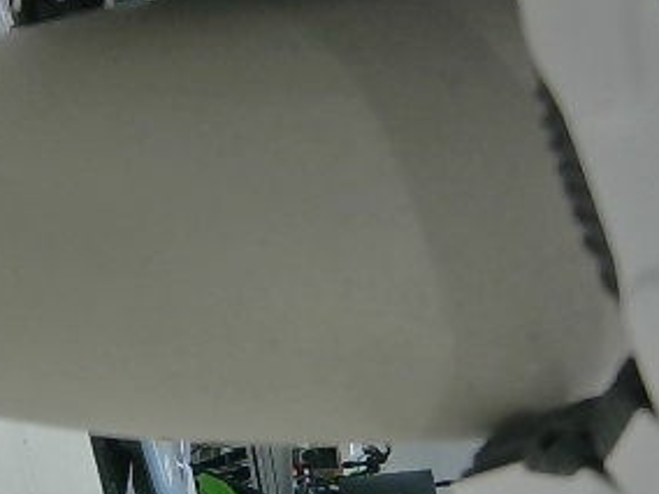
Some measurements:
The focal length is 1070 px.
the spot at (1, 154) z-depth: 12.0 cm.
the spot at (196, 381) distance from viewpoint: 13.1 cm.
3D dist the spot at (196, 381) to the spot at (105, 49): 4.2 cm.
Euclidean distance the spot at (300, 49) to the spot at (251, 397): 4.4 cm.
the spot at (1, 154) distance from the spot at (261, 75): 3.2 cm.
depth of the spot at (105, 49): 12.2 cm.
depth at the spot at (261, 75): 11.5 cm.
the spot at (251, 397) camera depth: 13.2 cm.
